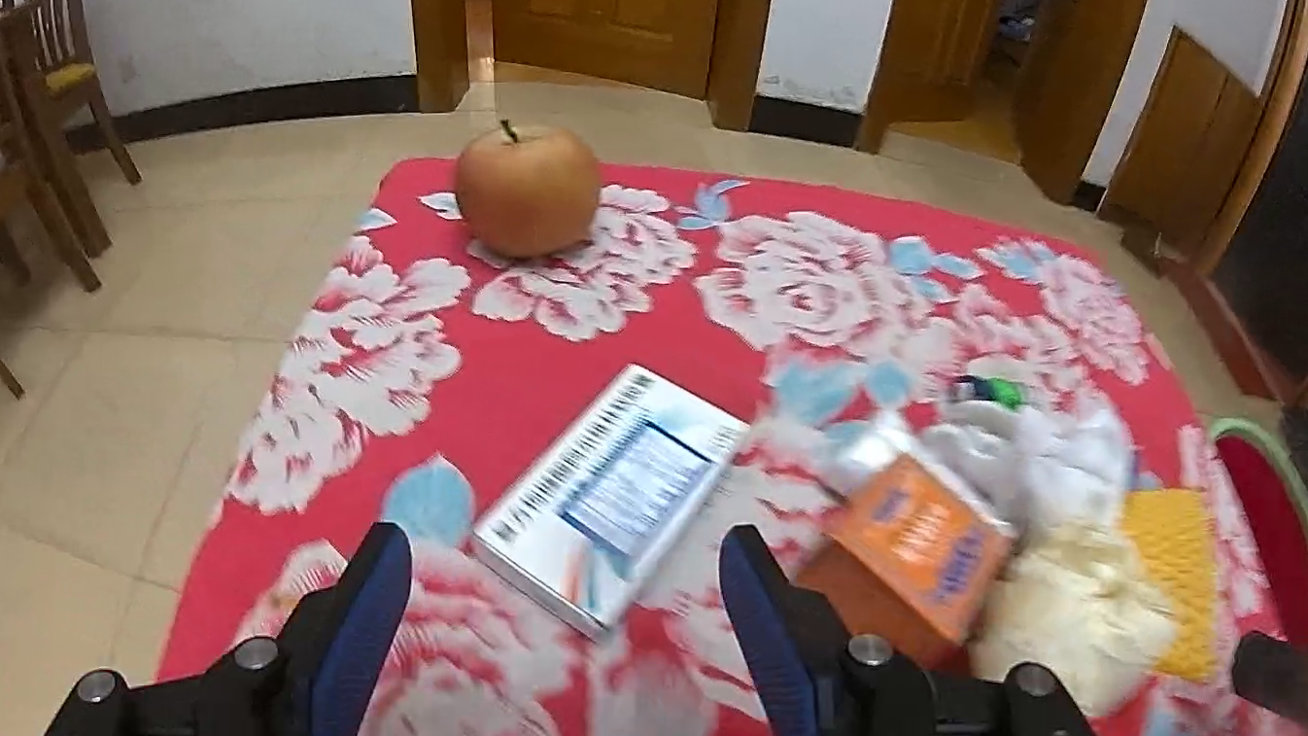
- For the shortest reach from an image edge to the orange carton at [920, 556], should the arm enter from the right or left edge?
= right
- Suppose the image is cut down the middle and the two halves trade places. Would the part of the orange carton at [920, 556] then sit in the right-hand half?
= no
